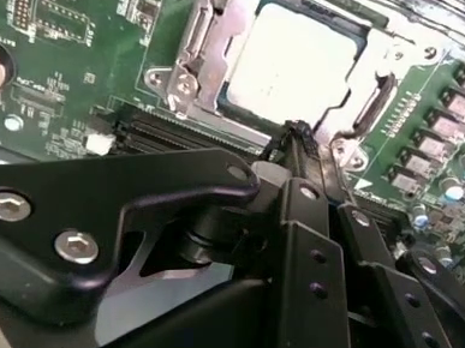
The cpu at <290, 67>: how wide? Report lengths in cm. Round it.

4cm

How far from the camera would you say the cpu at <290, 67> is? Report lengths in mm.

182mm

